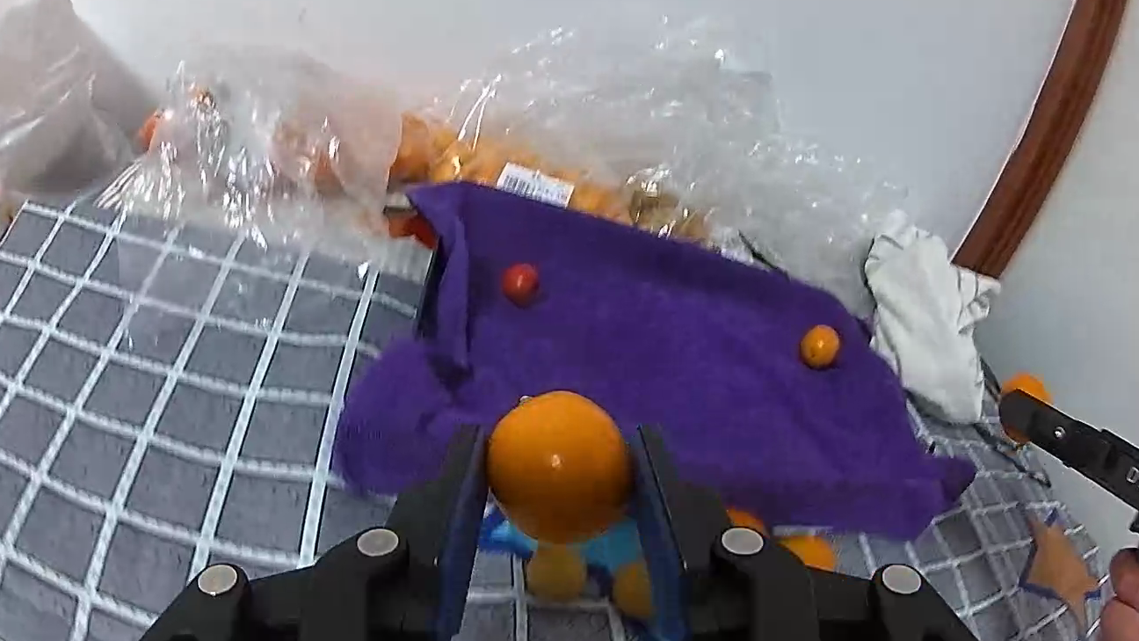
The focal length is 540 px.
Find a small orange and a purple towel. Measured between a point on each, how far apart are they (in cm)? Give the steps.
Small orange: pixel (558, 459), depth ≈ 10.5 cm
Purple towel: pixel (685, 340), depth ≈ 35.8 cm
Offset in the image plane ≈ 8.7 cm
Depth offset = 35.8 - 10.5 = 25.3 cm
Straight-line distance = √(offset in the image plane² + depth offset²) = √(8.7² + 25.3²) = 26.8 cm
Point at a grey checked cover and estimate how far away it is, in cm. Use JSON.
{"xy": [119, 419], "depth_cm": 17.7}
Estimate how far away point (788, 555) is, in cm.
7.1
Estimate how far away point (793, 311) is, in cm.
41.5
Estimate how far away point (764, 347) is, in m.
0.39
